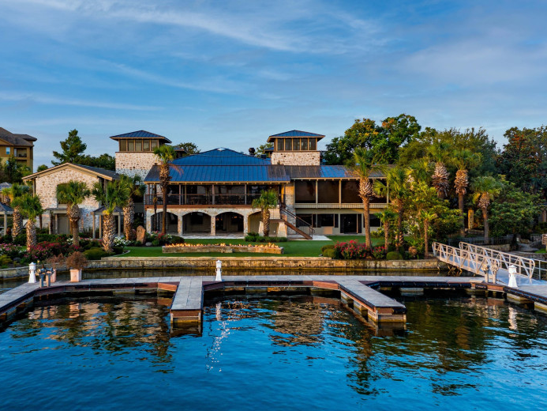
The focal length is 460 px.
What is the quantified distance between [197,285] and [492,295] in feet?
46.9

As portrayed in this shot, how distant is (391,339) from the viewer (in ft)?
49.1

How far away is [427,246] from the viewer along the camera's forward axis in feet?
101

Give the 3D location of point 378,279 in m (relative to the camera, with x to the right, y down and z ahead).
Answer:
(5.47, 3.85, 23.87)

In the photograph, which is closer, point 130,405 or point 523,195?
point 130,405

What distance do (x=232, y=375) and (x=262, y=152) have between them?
212 ft

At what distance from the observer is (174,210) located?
4182cm

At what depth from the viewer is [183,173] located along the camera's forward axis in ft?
145

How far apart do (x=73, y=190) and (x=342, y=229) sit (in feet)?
86.9

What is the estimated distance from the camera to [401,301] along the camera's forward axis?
21463mm

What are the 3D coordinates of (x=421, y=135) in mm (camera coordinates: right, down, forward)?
(15891, -7480, 49016)

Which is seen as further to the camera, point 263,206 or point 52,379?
point 263,206

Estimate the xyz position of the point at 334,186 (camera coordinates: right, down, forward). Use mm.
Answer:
(6382, -1948, 48056)

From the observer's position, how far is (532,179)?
51.3m

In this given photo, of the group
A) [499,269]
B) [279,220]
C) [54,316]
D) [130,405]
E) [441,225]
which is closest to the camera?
[130,405]

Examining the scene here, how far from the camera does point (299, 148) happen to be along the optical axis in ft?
159

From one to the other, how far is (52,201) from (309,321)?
34.3 m

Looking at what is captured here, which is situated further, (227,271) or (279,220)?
(279,220)

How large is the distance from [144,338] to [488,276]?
16.6 meters

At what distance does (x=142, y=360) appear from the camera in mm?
12886

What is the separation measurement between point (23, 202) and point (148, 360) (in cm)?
2199

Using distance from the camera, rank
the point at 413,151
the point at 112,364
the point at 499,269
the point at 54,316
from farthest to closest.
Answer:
the point at 413,151 > the point at 499,269 > the point at 54,316 > the point at 112,364

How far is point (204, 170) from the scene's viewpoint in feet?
148
